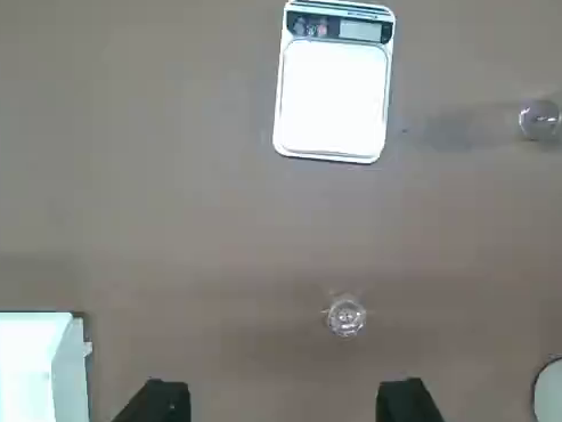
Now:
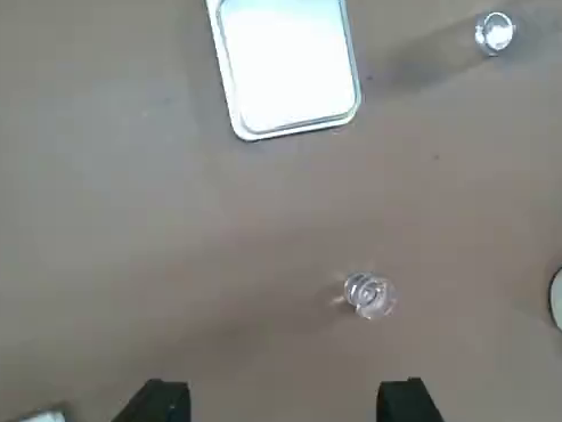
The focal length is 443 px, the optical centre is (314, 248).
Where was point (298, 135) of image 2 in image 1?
[326, 162]
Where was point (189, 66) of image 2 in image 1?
[255, 86]
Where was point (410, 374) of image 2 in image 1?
[370, 404]
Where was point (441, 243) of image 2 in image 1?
[433, 295]
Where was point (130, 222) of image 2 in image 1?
[174, 193]
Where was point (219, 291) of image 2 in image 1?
[224, 269]
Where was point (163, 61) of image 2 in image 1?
[236, 77]
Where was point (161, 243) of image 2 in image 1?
[191, 216]
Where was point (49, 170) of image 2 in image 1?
[130, 137]
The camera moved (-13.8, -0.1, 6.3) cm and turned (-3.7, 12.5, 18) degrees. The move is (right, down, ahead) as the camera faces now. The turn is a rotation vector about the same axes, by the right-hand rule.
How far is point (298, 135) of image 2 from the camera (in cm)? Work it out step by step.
In image 1: (326, 162)
Lens distortion: small
Without the rotation = (326, 162) rotated by (3.7, -12.5, -18) degrees = (196, 146)
Shift in x = 196 − 298 = -102 px
Pixels from centre = 196 − 314 = -118 px
Depth = (focal length × move right − pixels from centre × move ahead) ÷ shift = (443 × (-13.8) − (-118) × 6.3) ÷ (-102) = (-6113.4 − (-743.4)) ÷ (-102) = -5370 ÷ (-102) = 52.6 cm
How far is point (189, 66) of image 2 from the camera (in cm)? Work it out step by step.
In image 1: (255, 86)
Lens distortion: small
Without the rotation = (255, 86) rotated by (3.7, -12.5, -18) degrees = (93, 86)
Shift in x = 93 − 189 = -96 px
Pixels from centre = 93 − 314 = -221 px
Depth = (focal length × move right − pixels from centre × move ahead) ÷ shift = (443 × (-13.8) − (-221) × 6.3) ÷ (-96) = (-6113.4 − (-1392.3)) ÷ (-96) = -4721.1 ÷ (-96) = 49.2 cm
